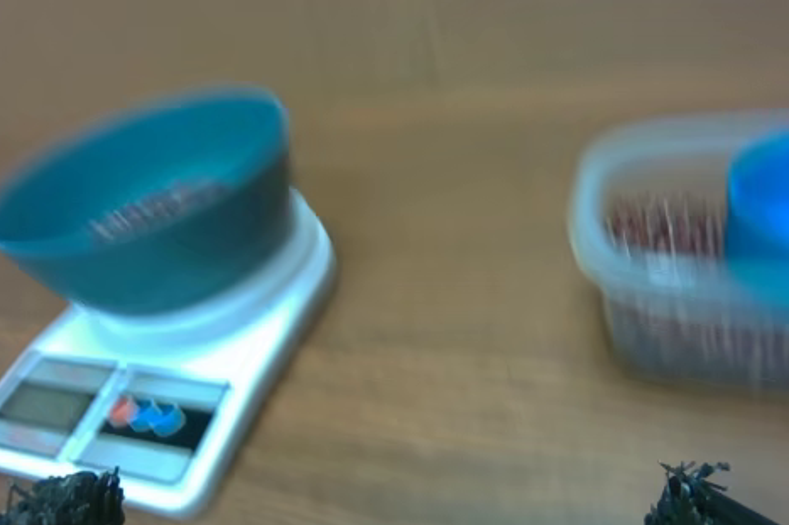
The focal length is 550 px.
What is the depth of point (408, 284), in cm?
33.6
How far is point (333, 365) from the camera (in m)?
0.296
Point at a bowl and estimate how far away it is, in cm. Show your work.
Pixel: (136, 252)
Opposite edges: (12, 260), (288, 162)
Size in the image = sqrt((288 - 12)^2 + (260 - 162)^2) = 293 px
Actual size: about 13.5 cm
Depth = focal length * actual size / size in the image = 550 * 13.5 / 293 = 25.3 cm
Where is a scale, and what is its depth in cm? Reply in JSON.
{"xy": [129, 394], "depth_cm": 28.1}
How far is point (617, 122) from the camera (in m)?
0.446
